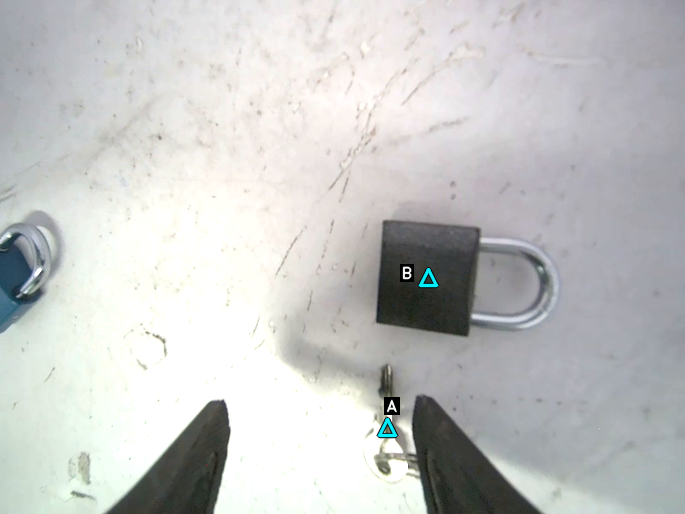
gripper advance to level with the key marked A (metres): 0.006
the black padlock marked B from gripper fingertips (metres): 0.055
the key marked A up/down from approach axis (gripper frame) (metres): down: 0.017
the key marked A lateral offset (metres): right: 0.027
